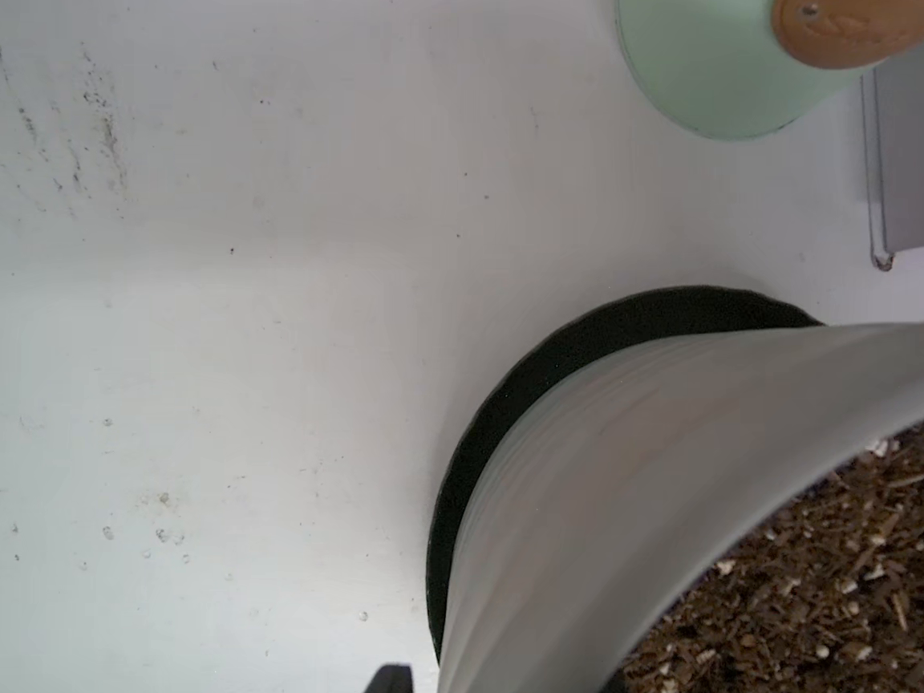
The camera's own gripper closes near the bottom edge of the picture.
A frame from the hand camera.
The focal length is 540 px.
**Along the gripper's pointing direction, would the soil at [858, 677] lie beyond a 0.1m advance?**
no

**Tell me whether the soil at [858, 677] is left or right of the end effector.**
right

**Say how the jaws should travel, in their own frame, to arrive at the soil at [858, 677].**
right 0.108m, down 0.058m and forward 0.045m

